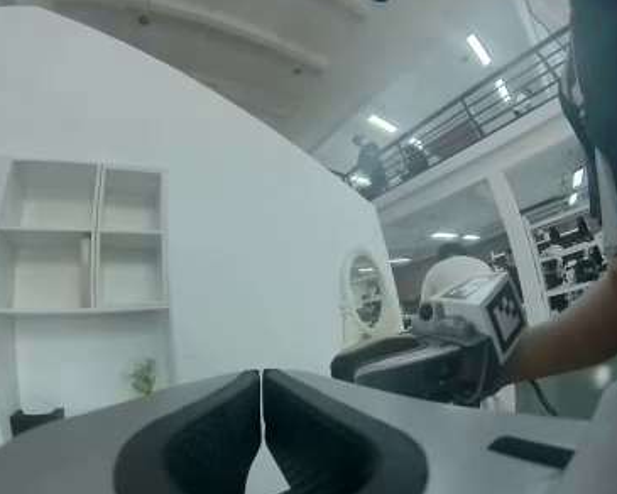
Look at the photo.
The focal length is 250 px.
Q1. The point at (245, 22) closer than the point at (14, 230)?
A1. no

Q2. Can you tell how far the point at (325, 264) is from the camera? (Unit: meters) Just the number.
A2. 1.95

Q3. Guess how far the point at (414, 224) is from the lens. (Unit: meters) Just the number.
A3. 5.77

Q4. Need depth of the point at (318, 164) from the camera. (Unit: meters) Just the number.
A4. 2.31

Q5. dist the point at (325, 264) to the point at (303, 126)? (Unit: meters) Just the number.
A5. 5.58

Q6. Could you tell me how far apart the point at (318, 164) and the point at (245, 22) really are? (Unit: meters) Just the number.
A6. 4.48

Q7. What's the z-distance of the point at (306, 92) from the camera? (Unit: meters) Just the number.
A7. 5.86

Q8. How far off is the point at (414, 224) from the point at (14, 230)? (Unit: meters) Just the number.
A8. 6.29

